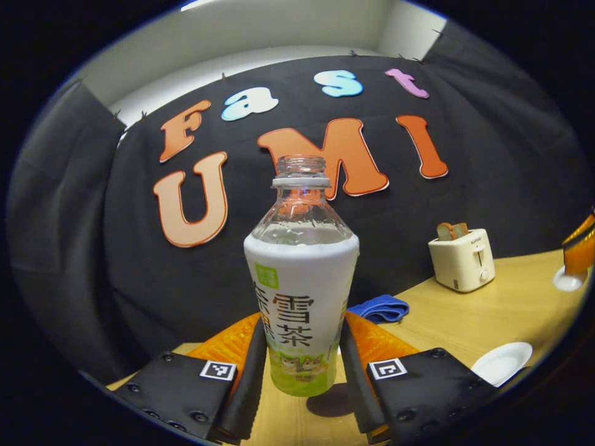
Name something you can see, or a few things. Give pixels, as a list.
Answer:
- water bottle [300,291]
- white saucer-like dish [502,362]

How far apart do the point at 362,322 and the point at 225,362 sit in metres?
0.089

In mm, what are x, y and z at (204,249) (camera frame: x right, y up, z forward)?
(-268, -87, 524)

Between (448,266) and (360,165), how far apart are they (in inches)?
16.88

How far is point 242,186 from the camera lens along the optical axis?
21.74 inches

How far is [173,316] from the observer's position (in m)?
0.492

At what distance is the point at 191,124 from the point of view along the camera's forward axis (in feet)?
2.138

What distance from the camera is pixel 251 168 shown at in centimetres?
56.1

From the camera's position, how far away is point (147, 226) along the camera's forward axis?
1.805ft

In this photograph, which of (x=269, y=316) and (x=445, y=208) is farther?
(x=445, y=208)

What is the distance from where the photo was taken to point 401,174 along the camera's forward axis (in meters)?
0.580

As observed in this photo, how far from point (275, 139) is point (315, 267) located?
0.595 meters

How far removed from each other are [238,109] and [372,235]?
70.8cm

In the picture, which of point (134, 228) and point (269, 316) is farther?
point (134, 228)

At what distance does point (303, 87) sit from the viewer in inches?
24.25

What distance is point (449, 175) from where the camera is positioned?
0.572m

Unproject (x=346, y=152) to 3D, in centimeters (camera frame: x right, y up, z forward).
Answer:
(15.1, 24.6, 56.2)
